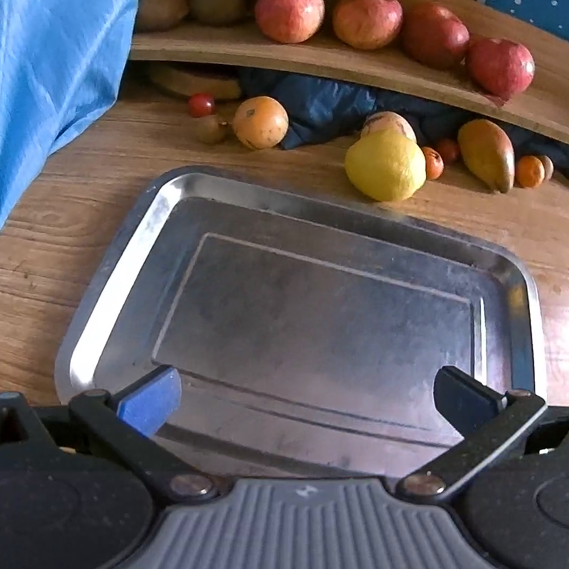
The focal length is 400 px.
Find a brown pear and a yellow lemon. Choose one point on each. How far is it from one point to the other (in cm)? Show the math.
Brown pear: at (487, 154), depth ≈ 35.1 cm
Yellow lemon: at (384, 164), depth ≈ 30.8 cm
Gap across the image ≈ 12.0 cm
Depth gap = 35.1 − 30.8 = 4.3 cm
Distance = √(gap across the image² + depth gap²) = √(12.0² + 4.3²) = 12.7 cm
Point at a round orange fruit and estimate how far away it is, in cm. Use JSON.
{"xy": [259, 122], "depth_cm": 33.3}
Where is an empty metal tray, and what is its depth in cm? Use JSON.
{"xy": [126, 250], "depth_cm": 26.5}
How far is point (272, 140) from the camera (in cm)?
34.3
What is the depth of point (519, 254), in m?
0.334
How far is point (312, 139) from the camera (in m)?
0.370
